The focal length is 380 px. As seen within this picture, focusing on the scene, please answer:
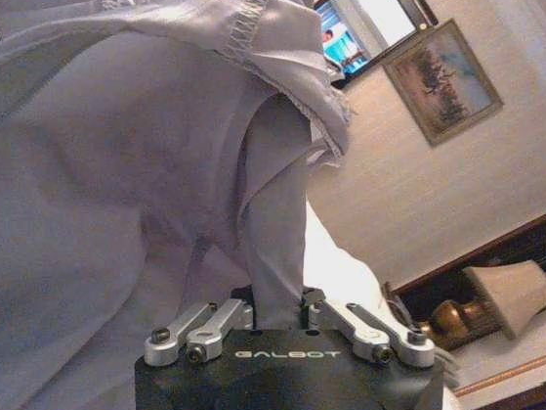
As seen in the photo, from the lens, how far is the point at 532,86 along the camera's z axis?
123.61 inches

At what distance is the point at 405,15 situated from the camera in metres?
3.161

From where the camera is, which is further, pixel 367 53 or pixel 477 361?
pixel 367 53

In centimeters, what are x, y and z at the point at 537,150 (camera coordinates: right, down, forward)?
(218.0, -45.2, 322.6)

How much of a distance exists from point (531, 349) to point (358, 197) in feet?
6.013

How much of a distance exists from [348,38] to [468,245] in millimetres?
2101

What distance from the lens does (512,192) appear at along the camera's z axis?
3325mm

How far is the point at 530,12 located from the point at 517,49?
0.886 feet

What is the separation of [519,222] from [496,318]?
63.26 inches

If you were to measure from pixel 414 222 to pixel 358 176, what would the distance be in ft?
2.147

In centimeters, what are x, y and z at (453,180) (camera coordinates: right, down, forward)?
(157.4, -21.3, 339.4)

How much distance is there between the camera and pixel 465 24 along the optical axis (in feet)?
10.298

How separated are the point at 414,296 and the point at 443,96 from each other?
1.744 m

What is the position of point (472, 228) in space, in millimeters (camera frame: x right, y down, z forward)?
(1761, 208, 3444)

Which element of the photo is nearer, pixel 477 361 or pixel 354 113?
pixel 477 361

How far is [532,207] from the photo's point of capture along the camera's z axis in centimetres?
332.0

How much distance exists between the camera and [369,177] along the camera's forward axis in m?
3.526

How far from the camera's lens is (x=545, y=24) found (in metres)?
3.031

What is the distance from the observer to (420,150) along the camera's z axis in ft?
11.149

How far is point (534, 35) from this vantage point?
306.6cm
